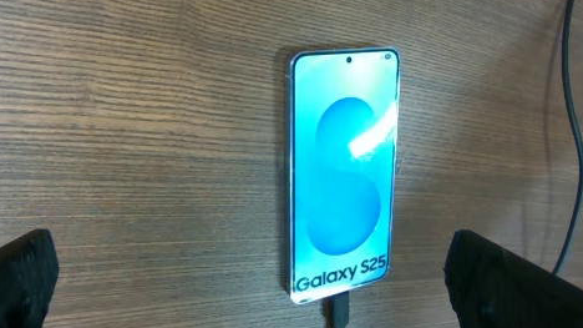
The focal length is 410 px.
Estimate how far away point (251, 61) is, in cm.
20.3
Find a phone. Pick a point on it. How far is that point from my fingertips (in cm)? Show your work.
Where the fingertips would meet: pixel (251, 251), depth ≈ 9.5 cm
Phone: pixel (343, 96), depth ≈ 21.9 cm
Ahead = object depth - fingertip depth = 21.9 - 9.5 = 12.4 cm
Right of the fingertips ≈ 4.8 cm
Down from the fingertips ≈ -4.0 cm
Straight-line distance = √(ahead² + right² + down²) = √(12.4² + 4.8² + (-4.0)²) = 13.9 cm
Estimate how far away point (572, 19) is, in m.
0.306
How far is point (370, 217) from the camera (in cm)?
24.1
